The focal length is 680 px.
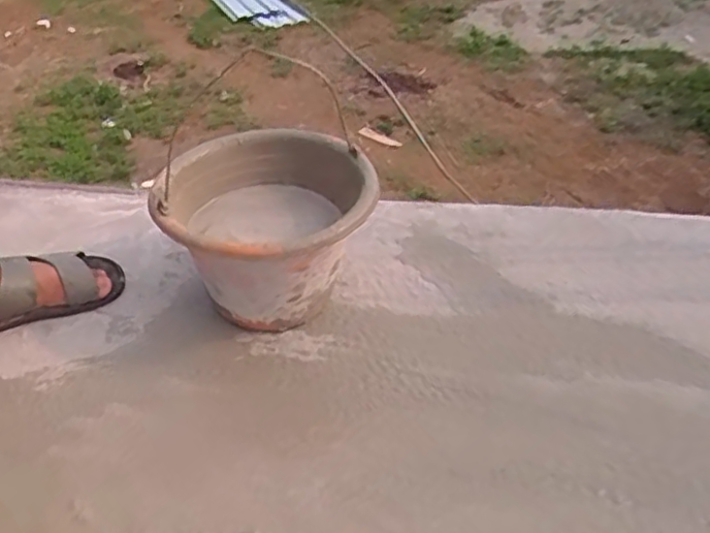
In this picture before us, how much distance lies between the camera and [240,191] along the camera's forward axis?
0.881 m

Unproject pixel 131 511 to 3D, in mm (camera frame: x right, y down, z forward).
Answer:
(-213, 235, 622)

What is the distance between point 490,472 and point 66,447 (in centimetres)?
43.0

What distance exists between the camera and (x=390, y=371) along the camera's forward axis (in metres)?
0.786

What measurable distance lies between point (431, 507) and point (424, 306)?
0.283 metres

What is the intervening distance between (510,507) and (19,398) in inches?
20.75

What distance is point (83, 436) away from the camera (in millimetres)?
690

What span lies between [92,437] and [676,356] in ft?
2.114

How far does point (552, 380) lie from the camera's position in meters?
0.786

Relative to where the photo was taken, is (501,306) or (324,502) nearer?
(324,502)

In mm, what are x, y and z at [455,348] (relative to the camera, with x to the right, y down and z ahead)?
(109, 94, 813)

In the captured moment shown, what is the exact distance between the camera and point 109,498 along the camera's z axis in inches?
24.97

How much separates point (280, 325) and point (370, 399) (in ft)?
0.478

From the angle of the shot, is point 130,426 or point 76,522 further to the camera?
point 130,426

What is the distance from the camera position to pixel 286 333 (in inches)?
32.59

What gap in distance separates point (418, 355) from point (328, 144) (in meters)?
0.275

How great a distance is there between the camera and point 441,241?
38.99 inches

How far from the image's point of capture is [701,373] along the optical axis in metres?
0.811

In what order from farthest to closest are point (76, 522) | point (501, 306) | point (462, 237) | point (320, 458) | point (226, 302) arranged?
point (462, 237), point (501, 306), point (226, 302), point (320, 458), point (76, 522)

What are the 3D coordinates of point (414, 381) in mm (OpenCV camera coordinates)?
(61, 126, 774)

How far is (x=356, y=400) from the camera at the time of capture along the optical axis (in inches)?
29.69

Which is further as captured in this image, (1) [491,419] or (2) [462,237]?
(2) [462,237]

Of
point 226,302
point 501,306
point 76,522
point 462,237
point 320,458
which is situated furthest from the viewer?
point 462,237
